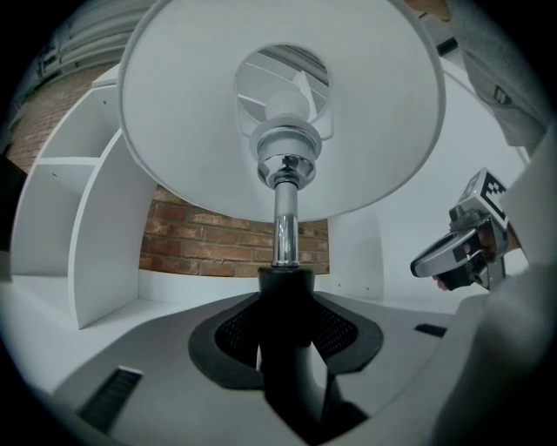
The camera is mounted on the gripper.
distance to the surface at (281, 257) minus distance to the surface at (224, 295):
-24.4 centimetres.
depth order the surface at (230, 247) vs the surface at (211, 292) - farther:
The surface at (230, 247).
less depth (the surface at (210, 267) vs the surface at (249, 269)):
The surface at (210, 267).
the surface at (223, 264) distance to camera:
41.6 centimetres.
